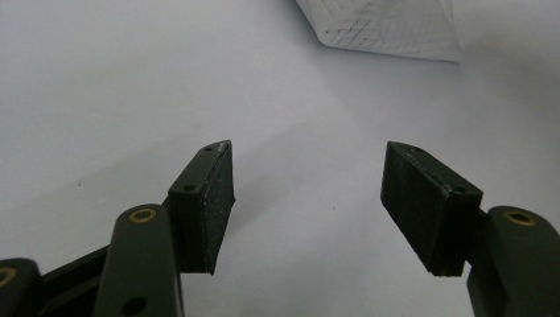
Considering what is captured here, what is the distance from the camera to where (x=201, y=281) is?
0.385ft

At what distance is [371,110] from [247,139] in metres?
0.082

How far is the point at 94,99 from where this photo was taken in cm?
13.7

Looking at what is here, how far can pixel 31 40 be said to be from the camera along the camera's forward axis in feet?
0.458

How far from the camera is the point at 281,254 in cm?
13.0

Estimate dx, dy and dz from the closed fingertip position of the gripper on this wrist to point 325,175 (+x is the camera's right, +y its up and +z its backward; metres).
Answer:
(0.014, -0.002, -0.039)

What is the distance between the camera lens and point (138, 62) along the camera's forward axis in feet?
0.492

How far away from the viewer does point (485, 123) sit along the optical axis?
0.658 feet

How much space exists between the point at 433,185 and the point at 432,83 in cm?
15.5

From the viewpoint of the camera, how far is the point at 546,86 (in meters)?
0.240

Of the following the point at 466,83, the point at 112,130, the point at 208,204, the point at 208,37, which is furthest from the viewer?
the point at 466,83

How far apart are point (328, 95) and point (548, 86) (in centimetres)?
21.2

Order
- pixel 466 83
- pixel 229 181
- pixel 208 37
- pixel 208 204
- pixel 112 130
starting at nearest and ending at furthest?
1. pixel 208 204
2. pixel 229 181
3. pixel 112 130
4. pixel 208 37
5. pixel 466 83

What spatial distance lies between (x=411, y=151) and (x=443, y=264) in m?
0.036

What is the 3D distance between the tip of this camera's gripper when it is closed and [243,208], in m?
0.038

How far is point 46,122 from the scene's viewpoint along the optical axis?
12.7 centimetres

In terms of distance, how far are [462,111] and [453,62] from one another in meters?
0.045

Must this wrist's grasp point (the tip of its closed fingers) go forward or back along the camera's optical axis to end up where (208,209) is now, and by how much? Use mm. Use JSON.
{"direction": "back", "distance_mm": 38}

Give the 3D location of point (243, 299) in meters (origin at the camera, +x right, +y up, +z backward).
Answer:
(-0.015, -0.059, -0.119)

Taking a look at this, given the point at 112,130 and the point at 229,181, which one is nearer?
the point at 229,181

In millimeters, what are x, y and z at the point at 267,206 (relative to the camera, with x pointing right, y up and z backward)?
(-5, -23, -137)

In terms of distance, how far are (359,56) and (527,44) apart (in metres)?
0.187

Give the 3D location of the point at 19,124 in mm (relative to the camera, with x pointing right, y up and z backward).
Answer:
(-113, 14, -124)

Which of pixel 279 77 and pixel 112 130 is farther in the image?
pixel 279 77

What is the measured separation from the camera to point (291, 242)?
0.133m

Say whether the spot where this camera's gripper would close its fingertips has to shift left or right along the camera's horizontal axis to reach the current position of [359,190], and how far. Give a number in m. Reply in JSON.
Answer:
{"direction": "right", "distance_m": 0.033}
